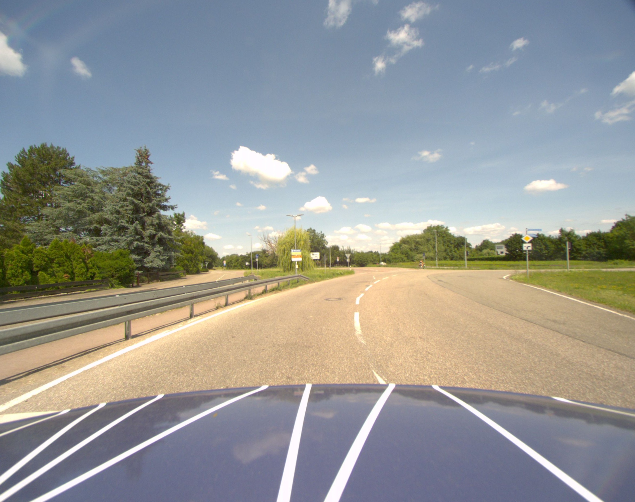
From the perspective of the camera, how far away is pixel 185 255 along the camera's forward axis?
4615cm

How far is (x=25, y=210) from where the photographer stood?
89.5 feet

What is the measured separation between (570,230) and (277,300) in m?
98.0

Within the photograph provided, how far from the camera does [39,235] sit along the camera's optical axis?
26924mm

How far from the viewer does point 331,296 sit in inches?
483

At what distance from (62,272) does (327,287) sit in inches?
586

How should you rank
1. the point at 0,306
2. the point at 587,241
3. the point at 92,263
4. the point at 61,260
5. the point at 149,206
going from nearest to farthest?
the point at 0,306 < the point at 61,260 < the point at 92,263 < the point at 149,206 < the point at 587,241

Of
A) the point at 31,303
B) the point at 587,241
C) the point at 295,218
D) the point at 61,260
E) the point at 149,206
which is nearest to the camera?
the point at 31,303

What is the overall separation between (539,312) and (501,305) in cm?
122

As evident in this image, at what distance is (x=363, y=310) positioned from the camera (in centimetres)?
822

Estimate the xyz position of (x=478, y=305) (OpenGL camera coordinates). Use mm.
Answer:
(5733, -1965, -8944)

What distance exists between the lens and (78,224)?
1095 inches

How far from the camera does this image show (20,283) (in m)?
10.4

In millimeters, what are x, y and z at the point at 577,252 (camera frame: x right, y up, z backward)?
(72547, -501, -71599)

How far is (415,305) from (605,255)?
296ft

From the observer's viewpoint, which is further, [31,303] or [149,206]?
[149,206]

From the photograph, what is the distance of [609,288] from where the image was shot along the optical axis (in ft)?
45.9

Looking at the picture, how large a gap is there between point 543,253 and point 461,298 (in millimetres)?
95953

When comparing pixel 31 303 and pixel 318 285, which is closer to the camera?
pixel 31 303

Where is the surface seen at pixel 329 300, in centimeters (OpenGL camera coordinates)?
(49, -220, -1081)

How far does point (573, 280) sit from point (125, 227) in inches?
1495

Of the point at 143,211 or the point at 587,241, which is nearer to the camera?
the point at 143,211

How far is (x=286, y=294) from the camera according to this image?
42.7ft
